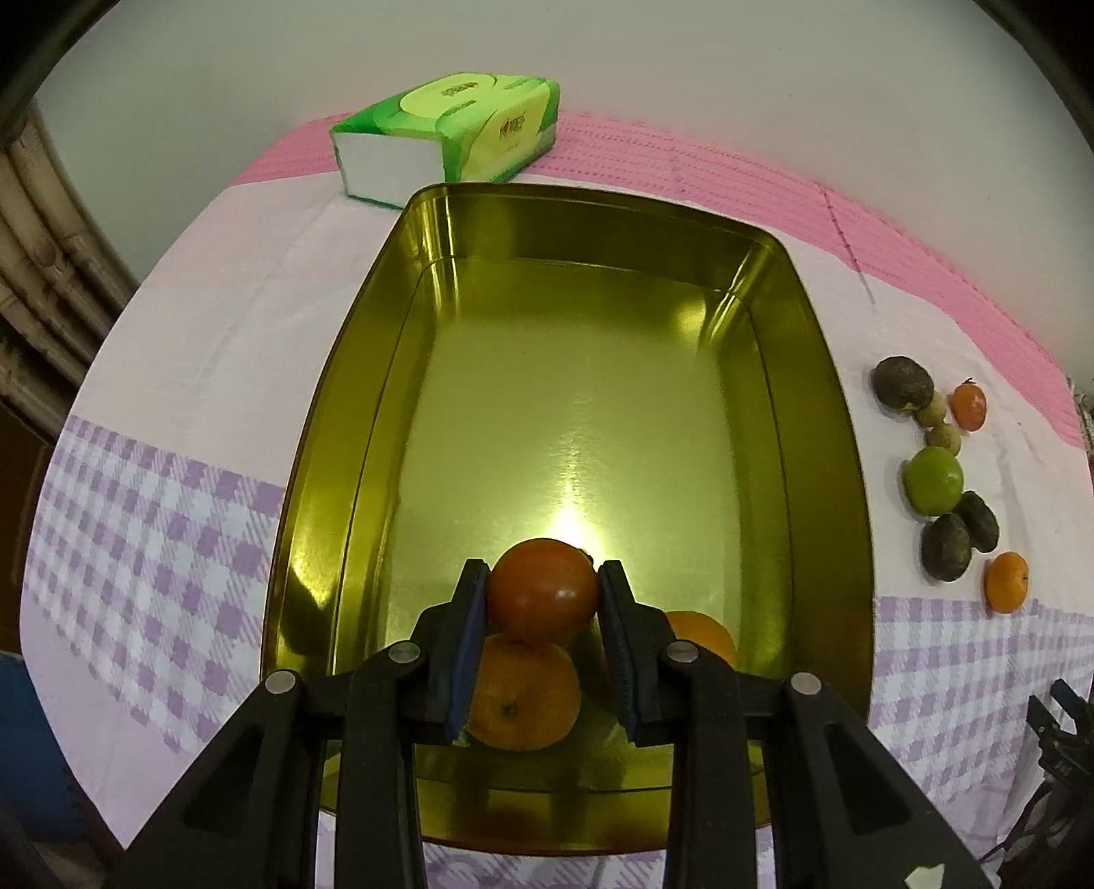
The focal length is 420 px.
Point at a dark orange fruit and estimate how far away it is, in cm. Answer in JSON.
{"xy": [544, 592], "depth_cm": 10.3}
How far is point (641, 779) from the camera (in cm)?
11.7
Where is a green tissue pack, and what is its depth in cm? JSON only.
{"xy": [452, 130], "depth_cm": 16.6}
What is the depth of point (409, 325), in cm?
17.5
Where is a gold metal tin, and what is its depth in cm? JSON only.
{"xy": [807, 383], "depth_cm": 14.6}
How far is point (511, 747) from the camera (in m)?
0.099
